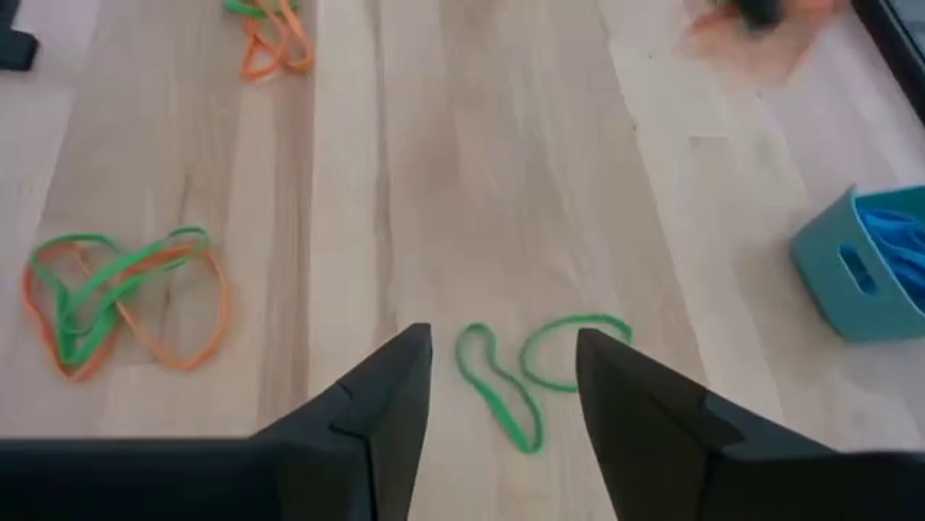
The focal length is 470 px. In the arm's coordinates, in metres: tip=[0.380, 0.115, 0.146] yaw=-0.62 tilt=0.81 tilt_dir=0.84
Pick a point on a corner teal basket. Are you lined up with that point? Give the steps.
Corner teal basket: pixel (869, 308)
Where the gripper would land if lowered straight down: (451, 420)
Offset right in the picture ~ 0.254 m
Offset up in the picture ~ 0.069 m
Picture right, in the arm's axes = (cos(yaw), sin(yaw)) = (cos(-0.62), sin(-0.62)) = (0.814, -0.581)
Picture up, in the arm's axes = (-sin(yaw), cos(yaw)) = (0.581, 0.814)
Move = offset right * picture right + offset up * picture up = 0.254 * (0.814, -0.581) + 0.069 * (0.581, 0.814) = (0.247, -0.091) m
Target = tip + move = (0.380, 0.115) + (0.247, -0.091) = (0.627, 0.024) m
Length of the move = sqrt(0.247**2 + (-0.091)**2) = 0.263 m
Lined up (within 0.02 m)? 0.263 >= 0.02, so no
